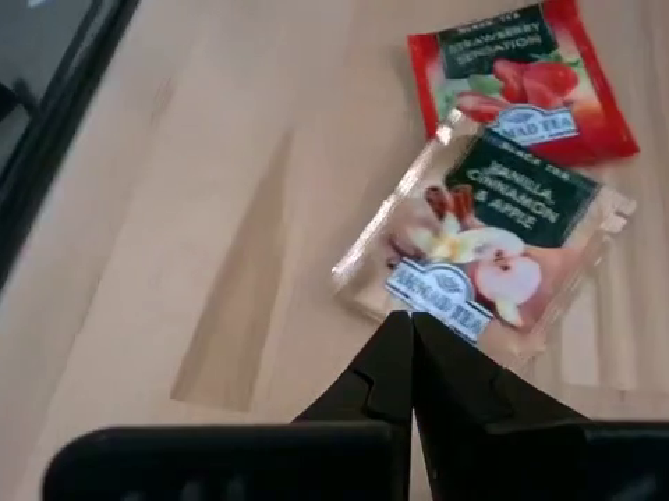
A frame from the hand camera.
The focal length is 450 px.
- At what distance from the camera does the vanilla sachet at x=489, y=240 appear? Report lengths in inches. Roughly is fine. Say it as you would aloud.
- five inches
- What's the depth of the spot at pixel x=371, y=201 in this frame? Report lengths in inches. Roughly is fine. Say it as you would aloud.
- seven inches
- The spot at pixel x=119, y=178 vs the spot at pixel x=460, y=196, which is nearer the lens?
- the spot at pixel x=460, y=196
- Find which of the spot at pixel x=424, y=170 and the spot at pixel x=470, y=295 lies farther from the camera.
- the spot at pixel x=424, y=170
